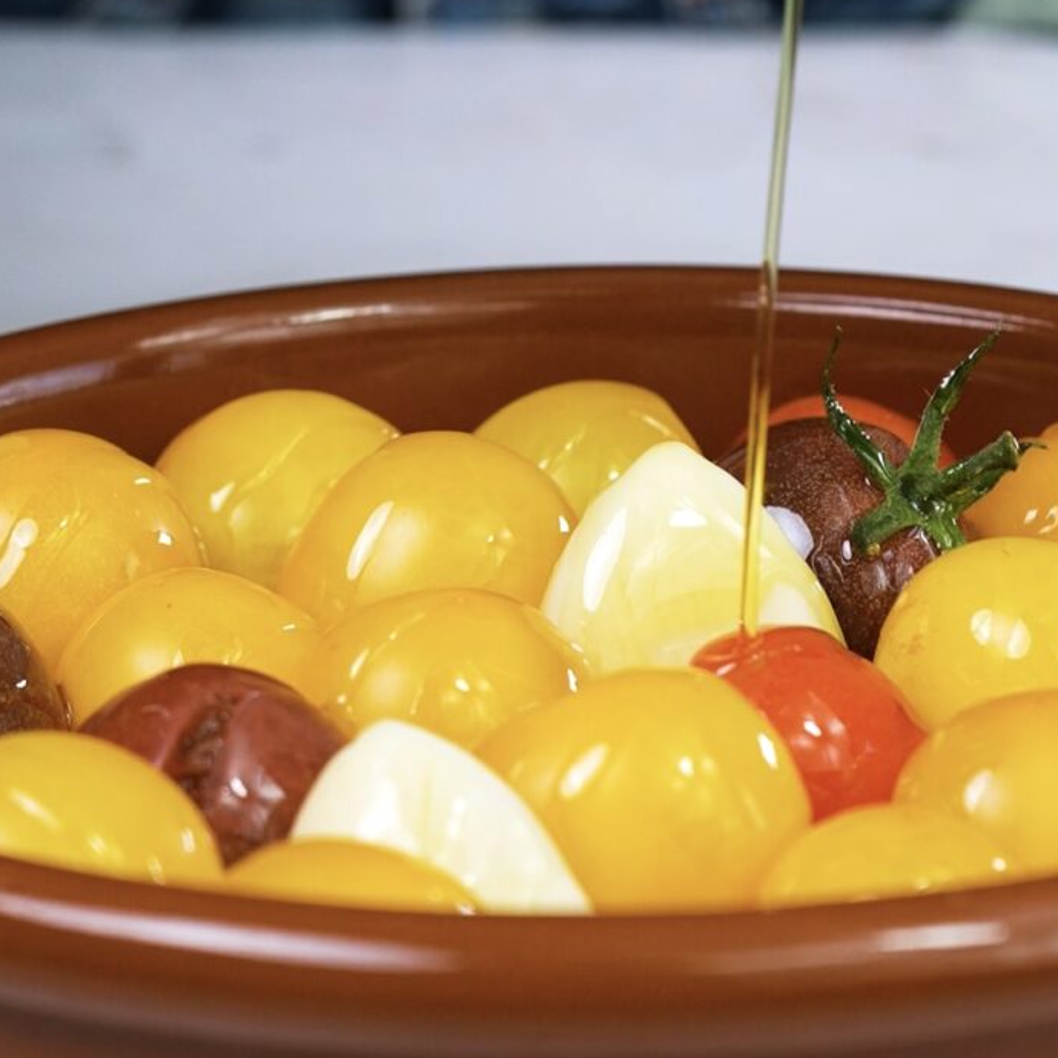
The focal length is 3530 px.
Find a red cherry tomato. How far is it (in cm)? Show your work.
Position in the image: (856, 412)
Edge pixels: (743, 426), (948, 446)
Size in pixels = √((948 - 743)² + (446 - 426)²) = 206 px
True size ≈ 2.2 cm
Depth = focal length × true size / size in pixels = 3530 × 2.2 / 206 = 37.7 cm
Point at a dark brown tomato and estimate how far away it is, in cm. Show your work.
Position in the image: (228, 747)
Edge pixels: (120, 696), (309, 785)
Size in pixels = √((309 - 120)² + (785 - 696)²) = 209 px
True size ≈ 1.8 cm
Depth = focal length × true size / size in pixels = 3530 × 1.8 / 209 = 30.4 cm
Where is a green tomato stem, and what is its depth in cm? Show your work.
Position in the image: (920, 464)
Edge pixels: (911, 527), (988, 333)
Size in pixels = √((988 - 911)² + (527 - 333)²) = 209 px
True size ≈ 2.1 cm
Depth = focal length × true size / size in pixels = 3530 × 2.1 / 209 = 35.5 cm
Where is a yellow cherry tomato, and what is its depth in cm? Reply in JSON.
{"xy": [45, 532], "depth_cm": 35.4}
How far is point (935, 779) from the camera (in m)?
0.30
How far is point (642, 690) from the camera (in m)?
0.30
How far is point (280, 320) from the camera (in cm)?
39.6
